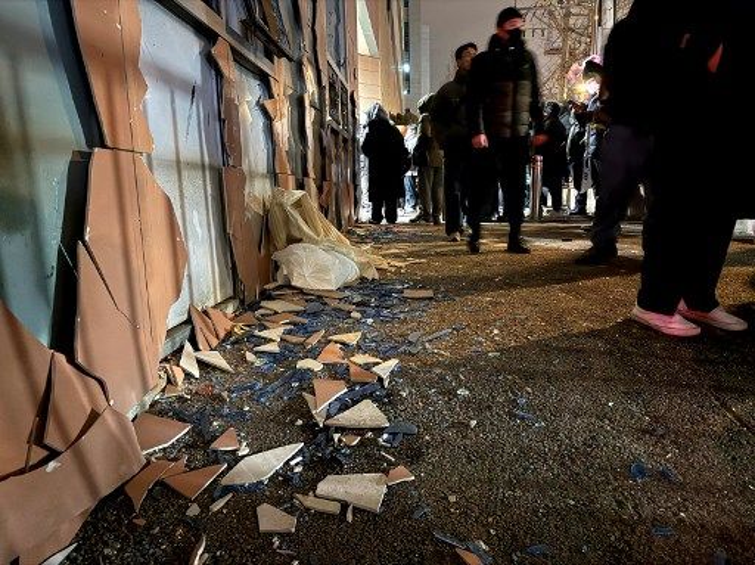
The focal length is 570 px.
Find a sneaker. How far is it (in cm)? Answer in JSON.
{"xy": [665, 323], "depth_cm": 220.0}
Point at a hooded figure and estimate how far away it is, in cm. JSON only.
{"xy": [505, 117], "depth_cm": 392.0}
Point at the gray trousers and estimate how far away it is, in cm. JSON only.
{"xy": [620, 180], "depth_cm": 335.6}
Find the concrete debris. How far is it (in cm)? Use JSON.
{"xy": [260, 465], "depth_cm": 149.1}
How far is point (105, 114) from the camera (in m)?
1.627
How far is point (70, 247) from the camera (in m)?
1.549
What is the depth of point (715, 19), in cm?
195.2
